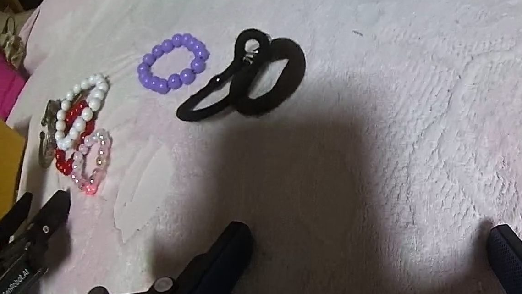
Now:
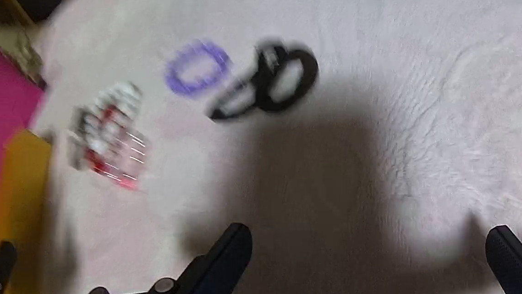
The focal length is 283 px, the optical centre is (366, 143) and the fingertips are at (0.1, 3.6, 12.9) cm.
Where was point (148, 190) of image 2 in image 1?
[110, 197]
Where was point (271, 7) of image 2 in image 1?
[259, 2]
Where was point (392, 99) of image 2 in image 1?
[392, 108]
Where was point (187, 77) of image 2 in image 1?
[161, 72]
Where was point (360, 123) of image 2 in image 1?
[354, 131]
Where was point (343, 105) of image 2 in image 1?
[334, 109]
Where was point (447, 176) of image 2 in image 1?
[455, 201]
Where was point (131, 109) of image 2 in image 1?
[100, 105]
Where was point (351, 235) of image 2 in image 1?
[342, 266]
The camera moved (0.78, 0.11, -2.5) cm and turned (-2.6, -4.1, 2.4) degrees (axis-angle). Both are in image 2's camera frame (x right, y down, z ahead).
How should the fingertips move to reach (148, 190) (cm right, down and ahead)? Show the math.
Match in image 1: (110, 197)
Lens distortion: too large to triangulate
Depth by eye ~ 16.0 cm
Right of the camera ~ -16.1 cm
Down from the camera ~ 3.5 cm
Offset = (right, down, depth) - fingertips = (-16.1, 3.5, 16.0) - (0.1, 3.6, 12.9) = (-16.2, -0.1, 3.1) cm
Between the fingers? no
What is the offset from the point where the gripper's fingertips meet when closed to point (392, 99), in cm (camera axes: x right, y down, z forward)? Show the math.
Match in image 1: (392, 108)
Lens distortion: small
With the camera's turn undone = (392, 108) rotated by (2.6, 4.1, -2.4) degrees = (411, 93)
Parallax in x = 411 - 392 = 19 px
Pixels from centre = 411 - 366 = 45 px
Depth = (focal length * move right - pixels from centre * move ahead) / parallax = (283 * 0.78 - 45 * (-2.5)) / 19 = (220.74 - (-112.5)) / 19 = 333.24 / 19 = 17.5 cm
Right of the camera = (x - centre x) * depth / focal length = (392 - 366) * 17.5 / 283 = 1.6 cm
Down from the camera = (y - centre y) * depth / focal length = (99 - 143) * 17.5 / 283 = -2.7 cm
Offset = (right, down, depth) - fingertips = (1.6, -2.7, 17.5) - (0.1, 3.6, 12.9) = (1.5, -6.3, 4.6) cm
Between the fingers? no
